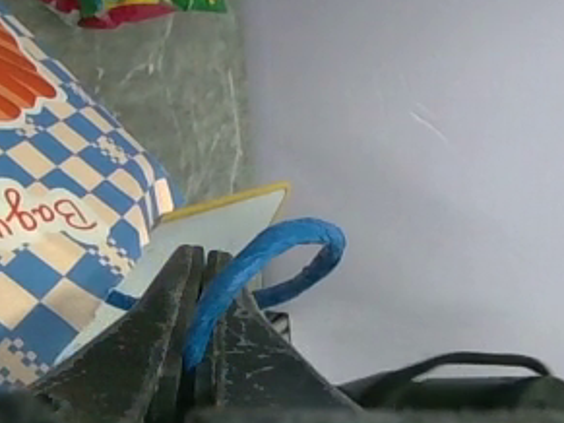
1. Depth to the spot at pixel (380, 119), please.
35.1 inches
2. I'm wondering how far the spot at pixel (380, 119) is from the spot at pixel (516, 253).
8.4 inches
3. How far does the spot at pixel (256, 59) lie from the point of view of this shot?
37.2 inches
4. What depth would a depth sensor at the camera report for the spot at pixel (514, 257)?
33.9 inches
5. Find the depth of the spot at pixel (167, 115).
29.6 inches
6. What's the depth of the spot at pixel (355, 35) in this frame?
34.7 inches
7. What distance separates the spot at pixel (516, 253) from the camera?
33.8 inches
